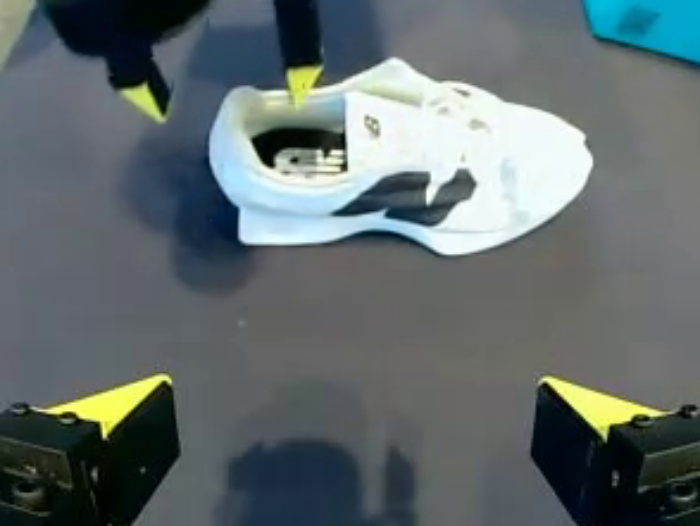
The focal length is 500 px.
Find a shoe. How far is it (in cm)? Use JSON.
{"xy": [420, 163], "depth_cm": 31.9}
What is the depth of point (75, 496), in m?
0.061
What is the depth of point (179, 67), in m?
0.439
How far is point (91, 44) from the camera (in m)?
0.150
